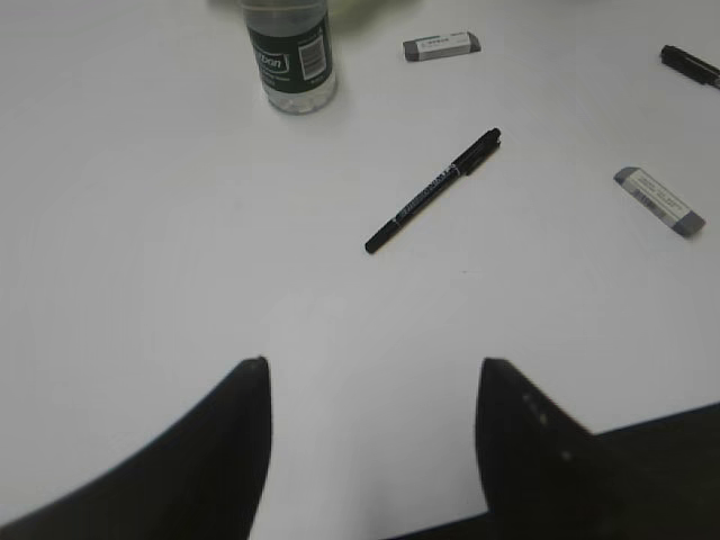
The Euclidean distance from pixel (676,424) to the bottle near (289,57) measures 33.4 cm.
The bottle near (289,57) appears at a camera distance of 38.6 cm.
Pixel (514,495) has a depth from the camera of 9.4 cm.
